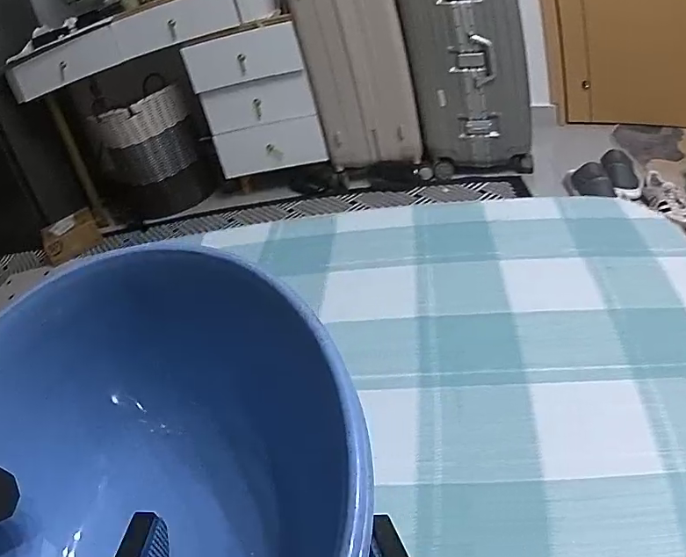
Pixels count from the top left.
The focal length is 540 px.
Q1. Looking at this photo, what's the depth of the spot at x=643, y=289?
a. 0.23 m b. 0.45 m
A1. b

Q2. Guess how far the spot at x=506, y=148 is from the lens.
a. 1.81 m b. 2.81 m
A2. a

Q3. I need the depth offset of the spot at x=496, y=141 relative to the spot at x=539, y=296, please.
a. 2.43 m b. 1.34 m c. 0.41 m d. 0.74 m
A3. b

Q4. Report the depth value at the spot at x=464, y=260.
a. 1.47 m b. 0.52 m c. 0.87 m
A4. b

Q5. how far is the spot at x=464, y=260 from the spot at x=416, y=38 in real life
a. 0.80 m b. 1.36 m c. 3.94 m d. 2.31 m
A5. b

